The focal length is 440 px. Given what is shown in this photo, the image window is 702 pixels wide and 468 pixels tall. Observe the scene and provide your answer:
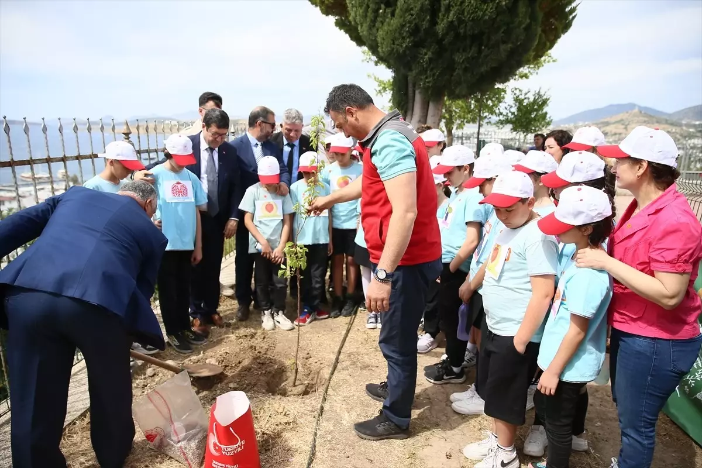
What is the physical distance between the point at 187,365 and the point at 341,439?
4.86 ft

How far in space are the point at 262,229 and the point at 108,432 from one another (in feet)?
8.14

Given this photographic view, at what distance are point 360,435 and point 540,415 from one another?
118 cm

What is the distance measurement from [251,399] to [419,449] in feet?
4.46

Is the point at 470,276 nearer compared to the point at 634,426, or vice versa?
the point at 634,426

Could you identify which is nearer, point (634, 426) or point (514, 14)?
point (634, 426)

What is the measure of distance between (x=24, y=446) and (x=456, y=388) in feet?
9.71

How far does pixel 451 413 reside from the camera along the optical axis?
10.9 feet

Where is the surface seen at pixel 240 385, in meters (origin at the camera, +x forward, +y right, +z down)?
(3.68, -0.93, 1.28)

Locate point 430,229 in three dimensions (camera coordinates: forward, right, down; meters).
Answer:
(2.73, 0.50, -0.03)

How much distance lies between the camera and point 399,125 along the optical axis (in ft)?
8.25

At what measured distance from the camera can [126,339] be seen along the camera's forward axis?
8.26 ft

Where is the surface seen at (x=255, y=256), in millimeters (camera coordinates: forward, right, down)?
(4809, -1050, 249)

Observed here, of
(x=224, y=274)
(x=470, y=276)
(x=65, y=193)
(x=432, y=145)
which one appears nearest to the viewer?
(x=65, y=193)

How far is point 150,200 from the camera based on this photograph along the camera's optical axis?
272cm

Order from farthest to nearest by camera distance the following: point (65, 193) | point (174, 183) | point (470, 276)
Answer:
1. point (174, 183)
2. point (470, 276)
3. point (65, 193)

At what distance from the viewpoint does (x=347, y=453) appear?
2869mm

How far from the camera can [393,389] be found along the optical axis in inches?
113

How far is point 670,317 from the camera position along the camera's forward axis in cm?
203

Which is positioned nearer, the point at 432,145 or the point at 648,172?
the point at 648,172

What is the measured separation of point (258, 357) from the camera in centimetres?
416

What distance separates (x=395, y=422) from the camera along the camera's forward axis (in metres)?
2.96

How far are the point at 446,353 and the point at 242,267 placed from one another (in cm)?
244
